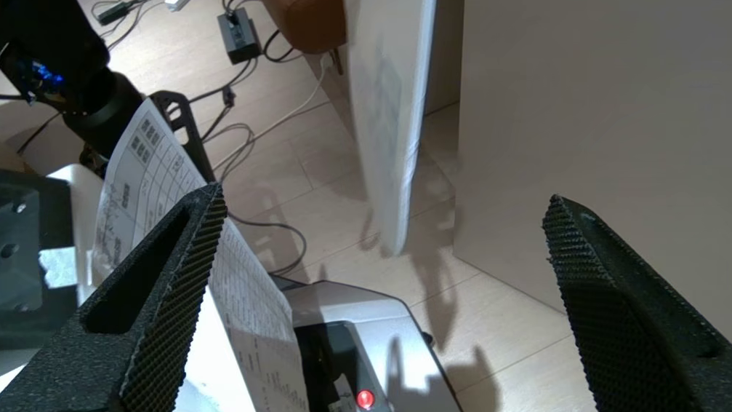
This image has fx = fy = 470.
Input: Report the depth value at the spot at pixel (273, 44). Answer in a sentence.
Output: It's roughly 155.8 cm from the lens.
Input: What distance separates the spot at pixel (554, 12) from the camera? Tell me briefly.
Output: About 47.1 cm from the camera.
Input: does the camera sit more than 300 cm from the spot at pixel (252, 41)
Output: No.
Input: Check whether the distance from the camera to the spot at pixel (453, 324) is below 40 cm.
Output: No.
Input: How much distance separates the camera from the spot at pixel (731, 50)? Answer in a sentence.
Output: The camera is 40.5 cm from the spot at pixel (731, 50).
